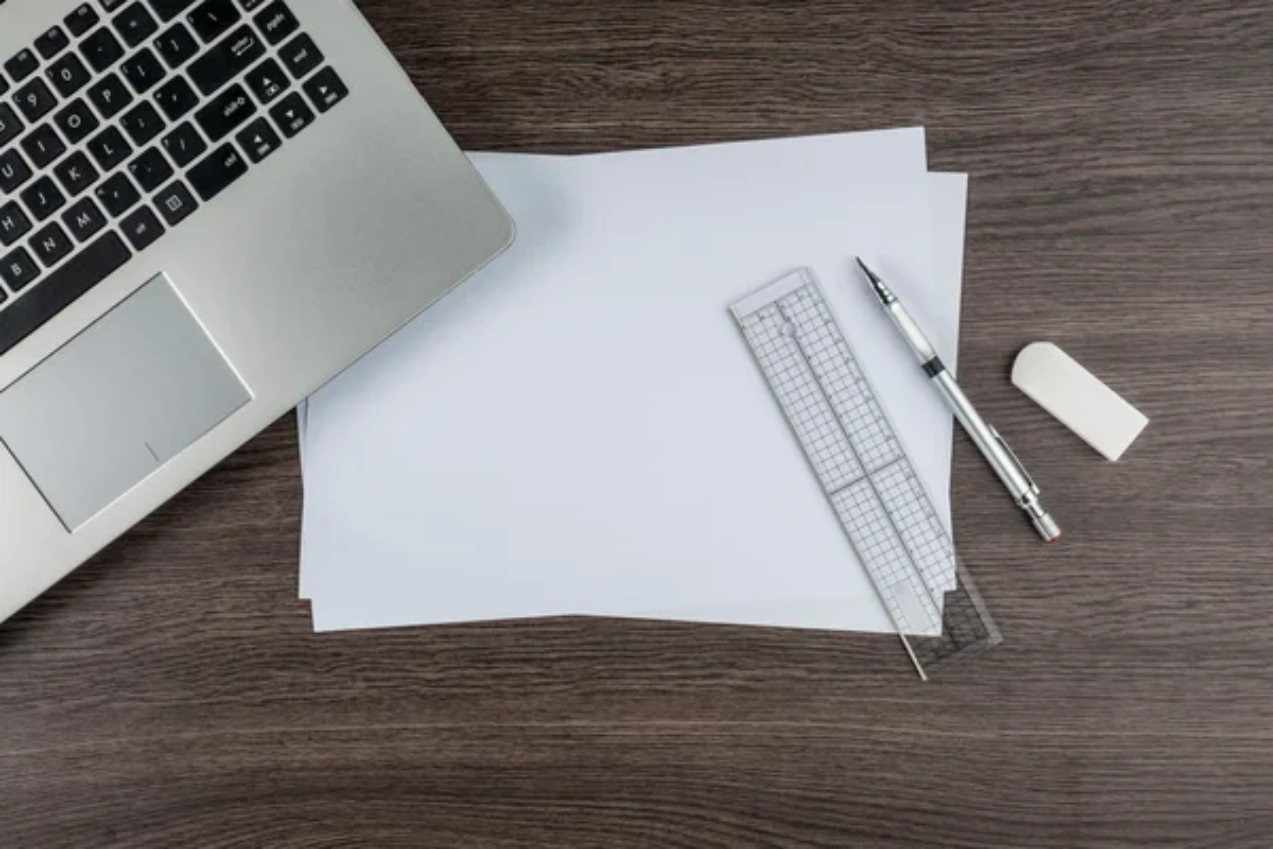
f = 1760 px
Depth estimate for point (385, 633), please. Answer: Roughly 32.3 inches.
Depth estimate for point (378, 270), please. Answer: Roughly 29.7 inches.
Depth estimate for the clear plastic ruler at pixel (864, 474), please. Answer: Roughly 31.7 inches.
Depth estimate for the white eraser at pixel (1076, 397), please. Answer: Roughly 31.3 inches.
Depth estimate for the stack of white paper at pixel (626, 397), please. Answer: Roughly 32.0 inches.
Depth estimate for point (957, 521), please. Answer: Roughly 31.7 inches.
